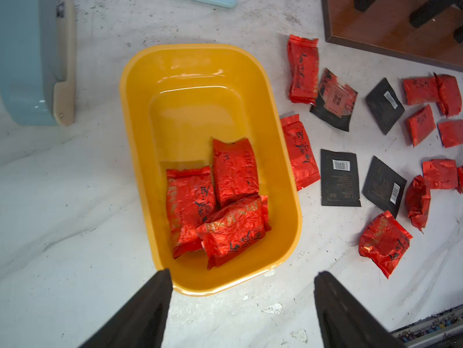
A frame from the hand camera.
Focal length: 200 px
> Find the yellow box at pixel (197,94) in the image. Is the crinkled red tea bag at pixel (384,242) to the right or left of it?
A. right
B. left
A.
> On the screen, to get to the crinkled red tea bag at pixel (384,242), which vertical direction does the yellow box at pixel (197,94) need to take?
A. down
B. up
A.
> Advancing 340 mm: do the gripper fingertips pass the crinkled red tea bag at pixel (384,242)?
A. No
B. Yes
B.
> Does a forward move of 500 mm leave the gripper's fingertips short of the yellow box at pixel (197,94)?
A. Yes
B. No
B.
